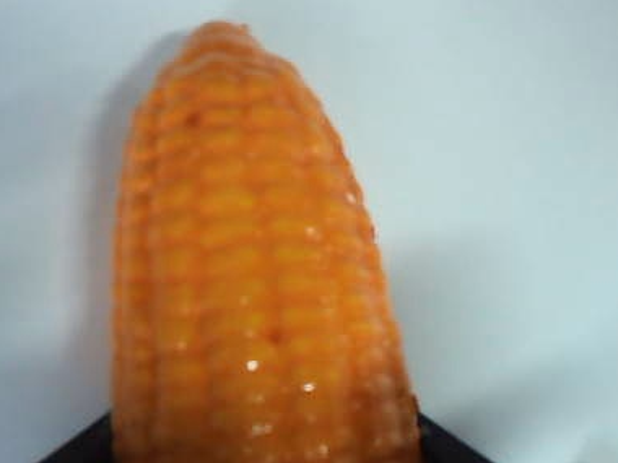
<question>Report the depth value at the corn located at (259, 364).
a: 2.0in
b: 3.7in</question>
<answer>b: 3.7in</answer>
<question>What's the depth of the surface at (41, 12) in this frame?
a: 9.6in
b: 5.8in
c: 3.5in</question>
<answer>b: 5.8in</answer>
<question>With the surface at (288, 377) as zero, what's the depth of the surface at (106, 0)?
a: 2.2in
b: 4.3in</question>
<answer>a: 2.2in</answer>
<question>Please identify which of the surface at (394, 112) and the surface at (257, 458) is nearest the camera.
a: the surface at (257, 458)
b: the surface at (394, 112)</question>
<answer>a: the surface at (257, 458)</answer>
